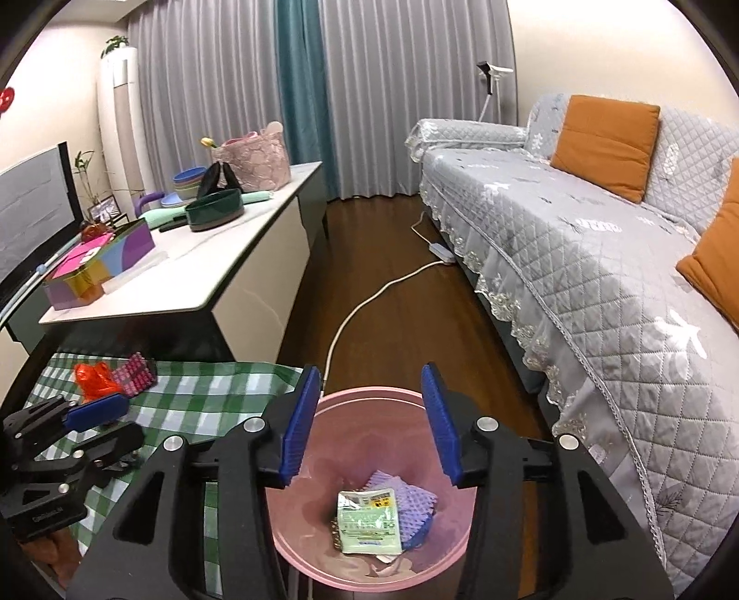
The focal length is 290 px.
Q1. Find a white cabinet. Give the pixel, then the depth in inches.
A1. (222,259), 15.5 in

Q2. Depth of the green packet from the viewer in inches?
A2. 13.7 in

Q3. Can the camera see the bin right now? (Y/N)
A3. Y

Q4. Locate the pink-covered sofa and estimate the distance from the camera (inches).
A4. Not in the image

